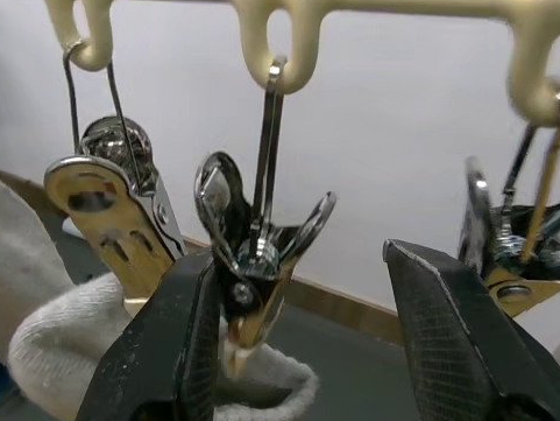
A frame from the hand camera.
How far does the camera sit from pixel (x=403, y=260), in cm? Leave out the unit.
9.8
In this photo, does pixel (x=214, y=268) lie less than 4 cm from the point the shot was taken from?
No.
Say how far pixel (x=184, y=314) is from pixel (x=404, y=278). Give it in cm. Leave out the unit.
4.6
